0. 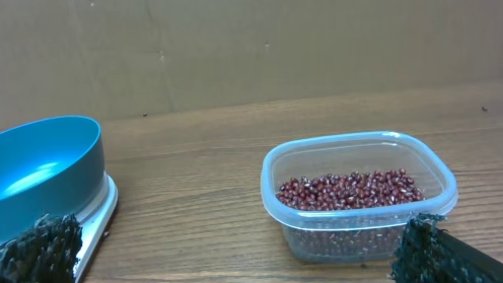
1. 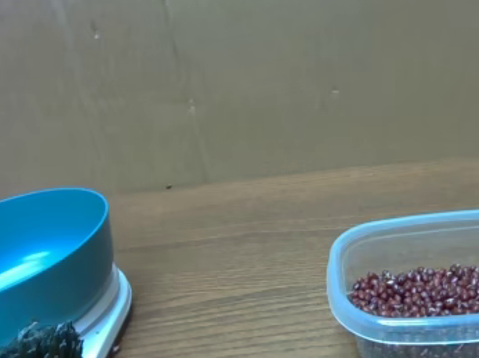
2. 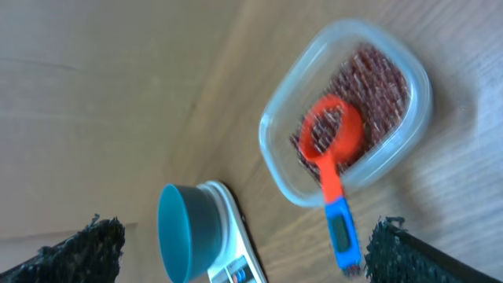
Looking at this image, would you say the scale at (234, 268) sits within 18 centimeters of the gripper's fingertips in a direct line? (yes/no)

no

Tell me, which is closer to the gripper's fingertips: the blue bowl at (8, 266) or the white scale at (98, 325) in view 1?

the white scale

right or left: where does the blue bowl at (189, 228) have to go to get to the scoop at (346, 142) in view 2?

right

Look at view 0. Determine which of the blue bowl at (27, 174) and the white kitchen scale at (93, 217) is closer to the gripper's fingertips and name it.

the white kitchen scale

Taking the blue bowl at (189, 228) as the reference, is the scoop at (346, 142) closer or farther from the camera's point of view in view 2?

closer

